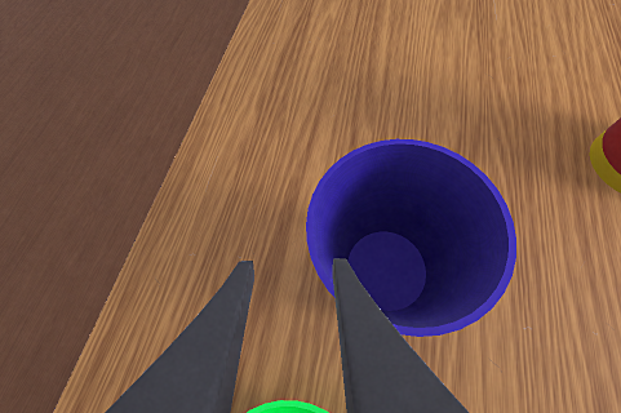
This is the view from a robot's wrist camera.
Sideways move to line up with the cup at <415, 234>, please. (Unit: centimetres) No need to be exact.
8 cm to the right.
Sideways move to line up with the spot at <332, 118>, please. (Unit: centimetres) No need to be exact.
3 cm to the right.
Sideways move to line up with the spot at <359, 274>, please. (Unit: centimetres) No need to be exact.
4 cm to the right.
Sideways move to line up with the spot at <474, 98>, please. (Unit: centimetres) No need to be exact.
16 cm to the right.
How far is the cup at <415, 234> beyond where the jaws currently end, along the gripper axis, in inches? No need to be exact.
4 in.
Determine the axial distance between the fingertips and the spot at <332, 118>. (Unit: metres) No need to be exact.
0.23 m.
